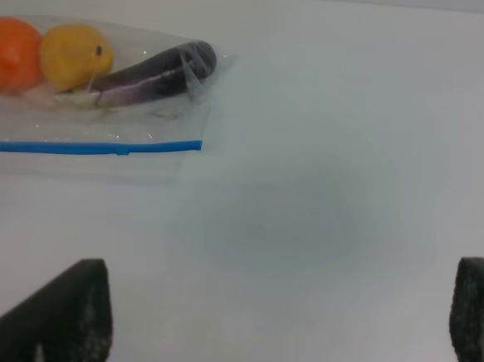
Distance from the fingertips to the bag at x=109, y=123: 0.44 meters.
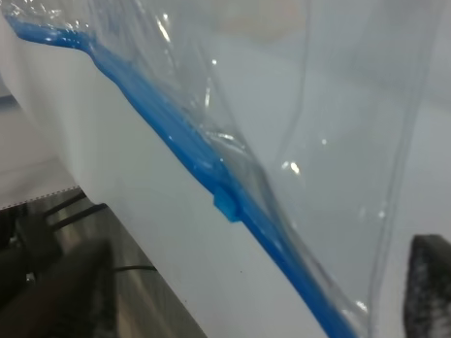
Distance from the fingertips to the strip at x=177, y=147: 0.23 meters.
